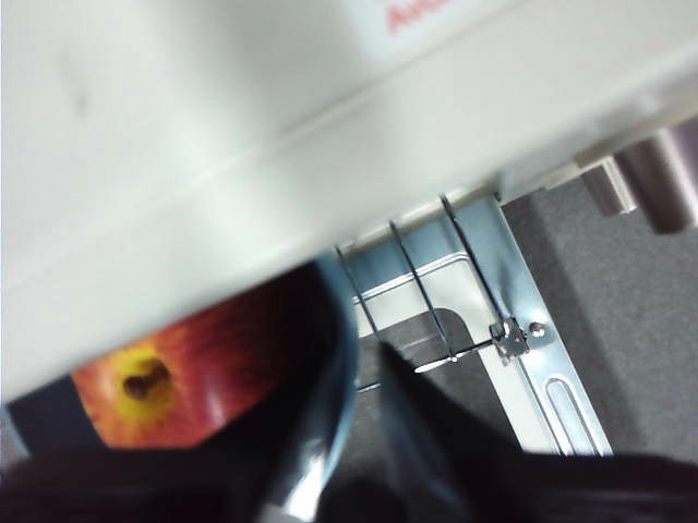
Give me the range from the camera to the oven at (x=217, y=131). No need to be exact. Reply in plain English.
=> It's about 56 millimeters away.
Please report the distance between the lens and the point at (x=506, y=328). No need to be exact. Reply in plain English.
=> Estimated at 210 millimeters.
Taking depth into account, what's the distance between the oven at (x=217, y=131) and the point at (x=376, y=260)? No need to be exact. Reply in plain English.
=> Roughly 172 millimeters.
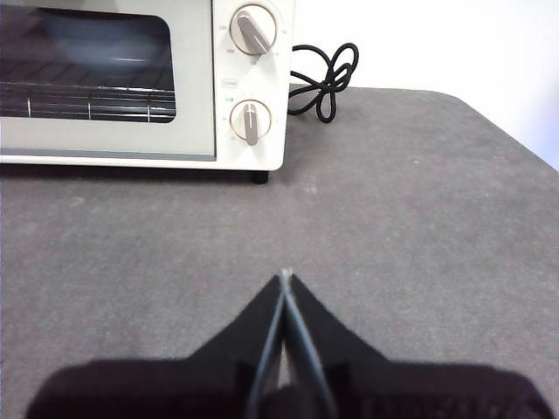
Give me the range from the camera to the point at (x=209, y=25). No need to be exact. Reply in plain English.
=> It's about 309 millimeters away.
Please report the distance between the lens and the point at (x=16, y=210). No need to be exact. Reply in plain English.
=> Estimated at 336 millimeters.
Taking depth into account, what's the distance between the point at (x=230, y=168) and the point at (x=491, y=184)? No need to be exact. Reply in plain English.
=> Roughly 308 millimeters.
